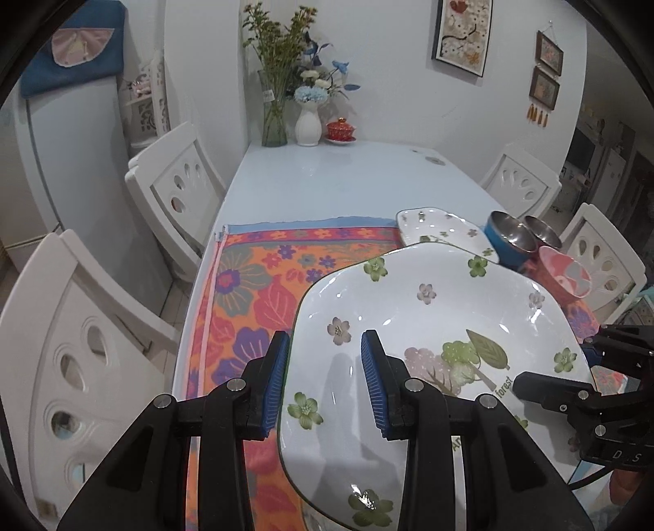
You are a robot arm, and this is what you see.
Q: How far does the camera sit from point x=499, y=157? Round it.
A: 83 centimetres
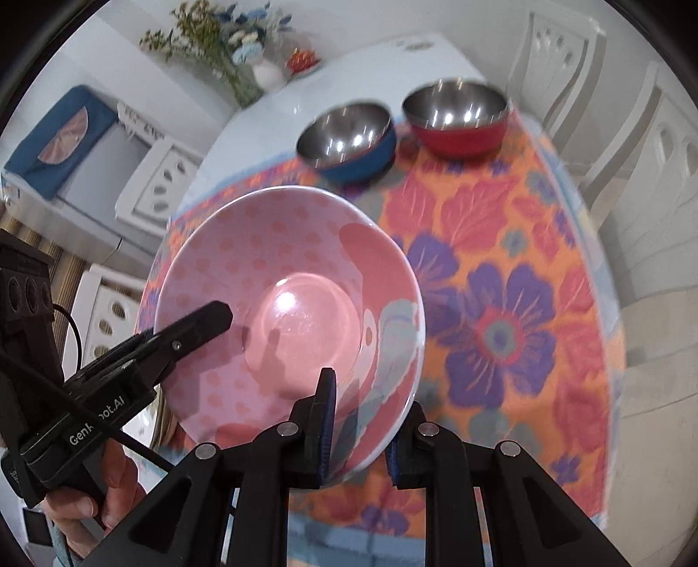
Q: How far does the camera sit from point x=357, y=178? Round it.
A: 28 centimetres
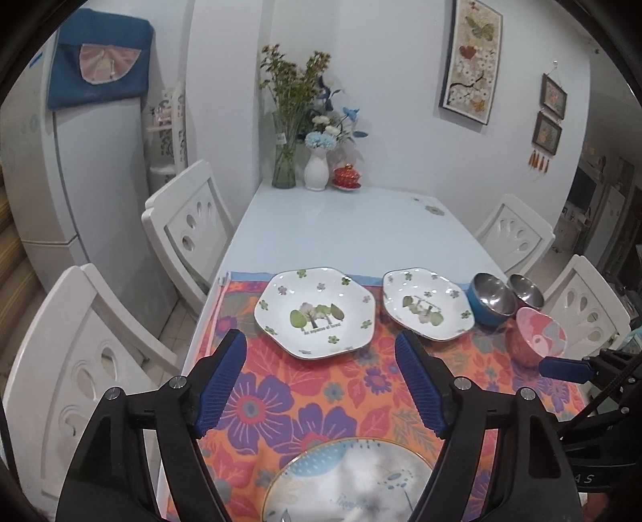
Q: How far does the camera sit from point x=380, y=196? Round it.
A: 93 centimetres
